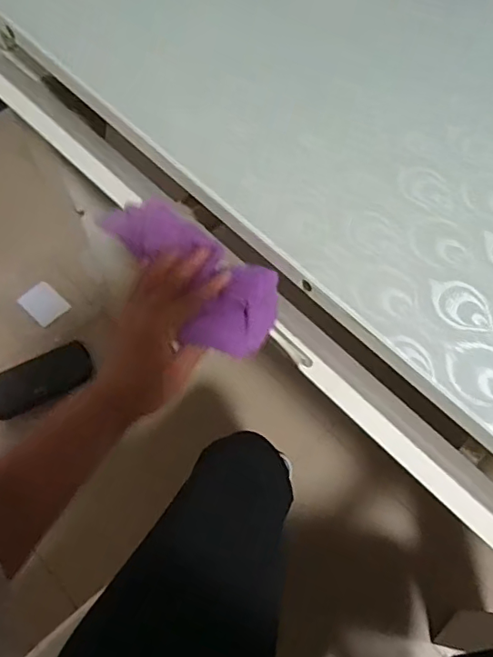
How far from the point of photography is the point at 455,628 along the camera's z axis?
915mm

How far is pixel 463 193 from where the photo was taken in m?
0.465

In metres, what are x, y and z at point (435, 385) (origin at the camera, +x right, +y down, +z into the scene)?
(0.136, 0.043, 0.383)

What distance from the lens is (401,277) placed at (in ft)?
1.401

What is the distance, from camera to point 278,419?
1121mm

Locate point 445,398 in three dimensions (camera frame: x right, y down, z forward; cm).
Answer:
(14.4, 5.2, 38.3)

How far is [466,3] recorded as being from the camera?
1.990 feet

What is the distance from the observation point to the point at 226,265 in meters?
0.452

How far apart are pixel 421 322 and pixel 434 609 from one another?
78.8cm

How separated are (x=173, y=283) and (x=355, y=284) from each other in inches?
5.88

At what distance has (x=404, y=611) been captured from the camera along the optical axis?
0.960m

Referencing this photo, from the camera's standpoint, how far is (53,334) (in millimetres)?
1257

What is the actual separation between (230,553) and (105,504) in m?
0.571

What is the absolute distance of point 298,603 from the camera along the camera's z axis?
101.3 centimetres

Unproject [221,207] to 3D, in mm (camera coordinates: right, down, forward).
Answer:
(-20, -98, 457)

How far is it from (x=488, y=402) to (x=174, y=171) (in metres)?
0.315

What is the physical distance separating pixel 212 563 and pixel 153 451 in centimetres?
57.0

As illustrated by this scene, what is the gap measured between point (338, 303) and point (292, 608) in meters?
0.824
